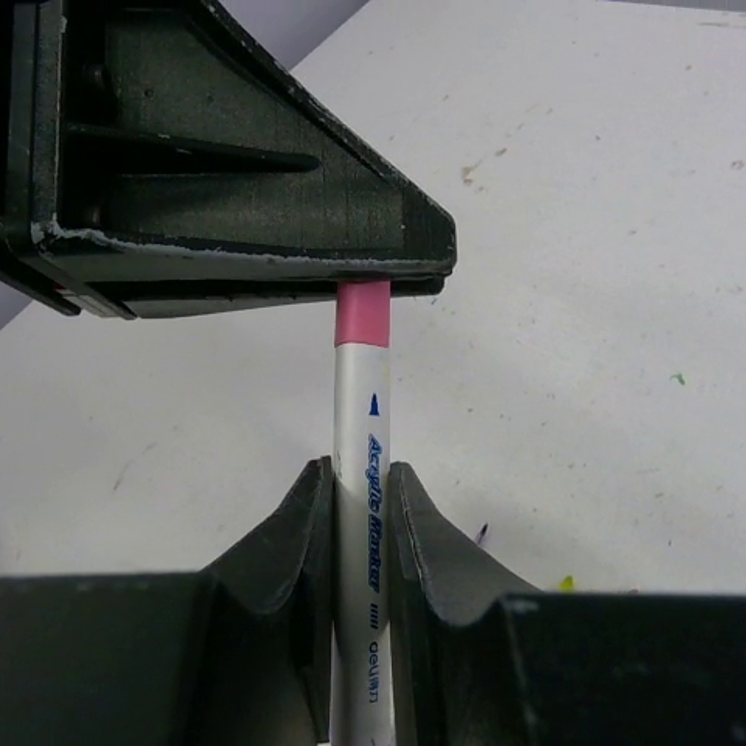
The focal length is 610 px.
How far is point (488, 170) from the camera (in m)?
0.468
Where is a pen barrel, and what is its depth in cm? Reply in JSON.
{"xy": [361, 420], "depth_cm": 13.4}
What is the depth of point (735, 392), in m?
0.314
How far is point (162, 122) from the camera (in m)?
0.122
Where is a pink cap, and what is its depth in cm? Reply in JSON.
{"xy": [362, 314], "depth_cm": 13.7}
